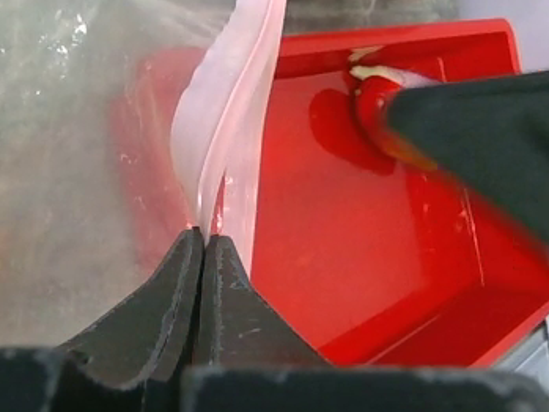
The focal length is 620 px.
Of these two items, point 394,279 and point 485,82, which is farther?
point 394,279

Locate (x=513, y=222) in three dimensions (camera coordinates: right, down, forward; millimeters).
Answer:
(57, 4, 152)

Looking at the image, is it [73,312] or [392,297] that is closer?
[73,312]

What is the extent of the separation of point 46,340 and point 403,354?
31.9 cm

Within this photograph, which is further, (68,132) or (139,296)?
(68,132)

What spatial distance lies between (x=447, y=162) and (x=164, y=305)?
8.9 centimetres

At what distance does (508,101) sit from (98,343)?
0.376 feet

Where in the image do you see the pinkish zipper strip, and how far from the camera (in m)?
(244, 91), 0.154 m

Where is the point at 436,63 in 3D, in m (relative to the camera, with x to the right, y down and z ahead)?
(0.167, -0.147, 0.640)

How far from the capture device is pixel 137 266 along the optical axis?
0.398 metres

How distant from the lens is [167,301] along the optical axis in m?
0.099

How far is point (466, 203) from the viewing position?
0.663 meters

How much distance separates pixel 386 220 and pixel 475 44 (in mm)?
201

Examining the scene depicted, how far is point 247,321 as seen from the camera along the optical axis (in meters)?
0.092

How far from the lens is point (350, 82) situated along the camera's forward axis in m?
0.547

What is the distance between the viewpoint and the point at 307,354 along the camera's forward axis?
80 millimetres

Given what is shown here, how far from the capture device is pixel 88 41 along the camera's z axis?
14.91 inches

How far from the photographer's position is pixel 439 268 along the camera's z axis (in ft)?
2.065
